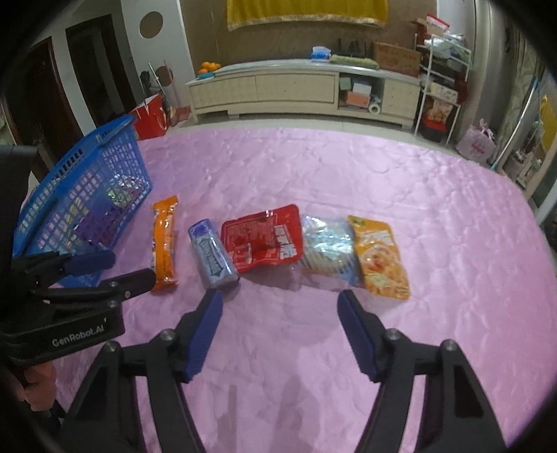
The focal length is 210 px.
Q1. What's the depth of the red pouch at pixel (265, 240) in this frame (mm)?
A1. About 200 millimetres.

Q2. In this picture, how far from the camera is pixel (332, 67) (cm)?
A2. About 99 centimetres.

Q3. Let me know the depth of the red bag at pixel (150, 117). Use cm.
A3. About 118 centimetres.

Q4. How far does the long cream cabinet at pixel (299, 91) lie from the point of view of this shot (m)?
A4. About 1.18 metres.

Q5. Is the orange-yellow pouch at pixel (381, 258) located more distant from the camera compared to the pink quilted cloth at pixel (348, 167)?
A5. No.

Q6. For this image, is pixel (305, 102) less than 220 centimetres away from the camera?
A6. Yes.

